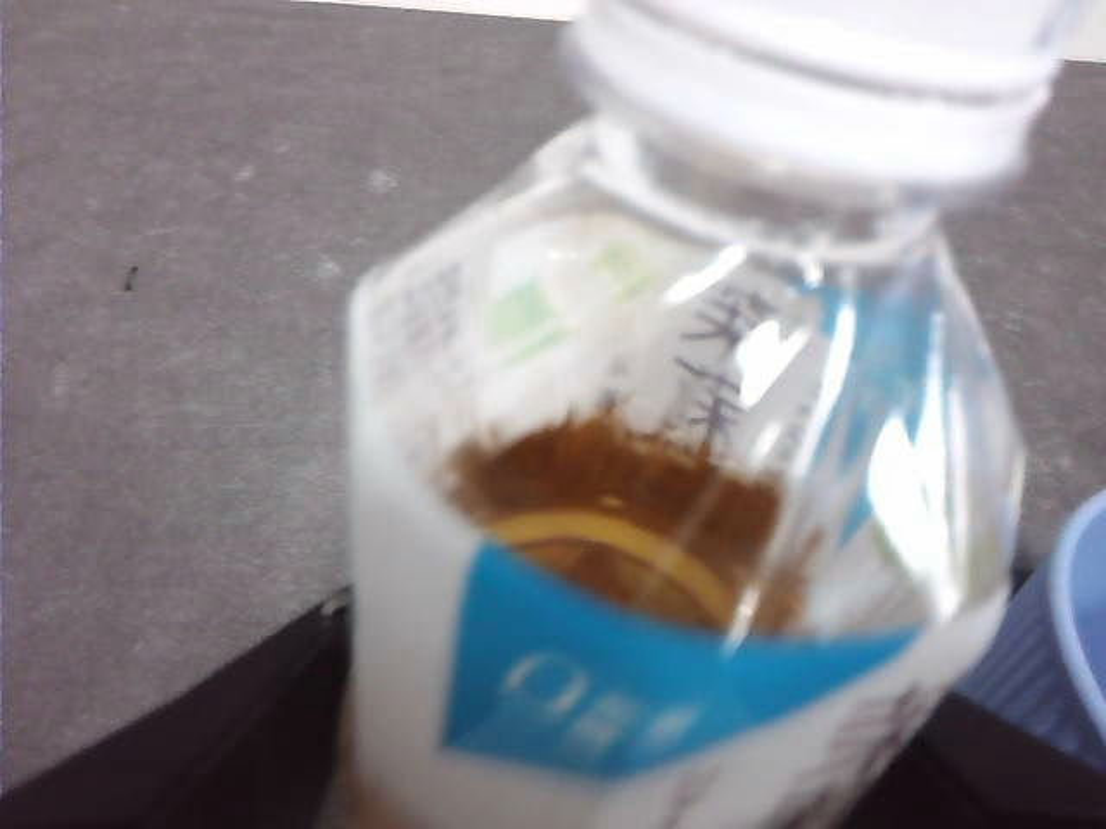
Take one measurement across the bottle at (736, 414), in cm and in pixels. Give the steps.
Physical size ≈ 26.6 cm
Endpoints: (351, 414), (1010, 414)
Apparent size = 1010 - 351 = 659 px
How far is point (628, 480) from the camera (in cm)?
23.3
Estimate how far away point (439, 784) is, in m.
0.106
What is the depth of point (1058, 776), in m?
0.071
